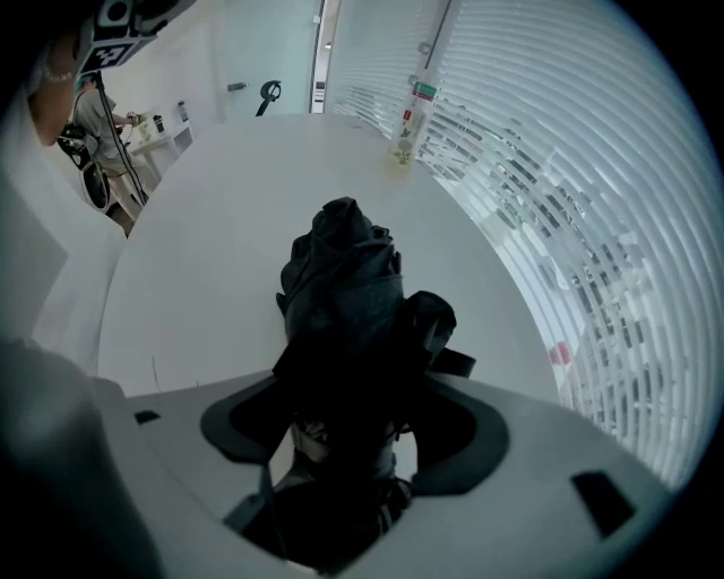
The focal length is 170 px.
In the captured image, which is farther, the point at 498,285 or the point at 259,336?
the point at 498,285

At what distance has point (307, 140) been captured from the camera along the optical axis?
0.317 m

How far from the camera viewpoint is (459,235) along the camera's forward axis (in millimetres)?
241

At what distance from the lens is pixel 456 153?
11.61 inches

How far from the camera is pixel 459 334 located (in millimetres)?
166

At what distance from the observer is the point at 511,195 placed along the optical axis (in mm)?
229

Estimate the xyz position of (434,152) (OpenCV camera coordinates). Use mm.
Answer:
(177, -329, 335)

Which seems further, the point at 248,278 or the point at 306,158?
the point at 306,158

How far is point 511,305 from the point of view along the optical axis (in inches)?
7.90

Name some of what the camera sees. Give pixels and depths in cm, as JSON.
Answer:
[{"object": "table", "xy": [216, 204], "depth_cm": 18.4}, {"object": "umbrella", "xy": [344, 288], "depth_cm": 7.8}]

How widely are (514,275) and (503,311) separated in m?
0.099

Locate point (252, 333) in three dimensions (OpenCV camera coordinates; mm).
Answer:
(-92, 39, 127)

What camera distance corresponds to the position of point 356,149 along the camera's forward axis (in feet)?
1.055

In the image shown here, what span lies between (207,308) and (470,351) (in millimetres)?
266

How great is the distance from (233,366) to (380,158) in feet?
1.383

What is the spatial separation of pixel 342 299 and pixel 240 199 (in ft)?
0.772

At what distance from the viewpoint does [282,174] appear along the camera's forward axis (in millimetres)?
233
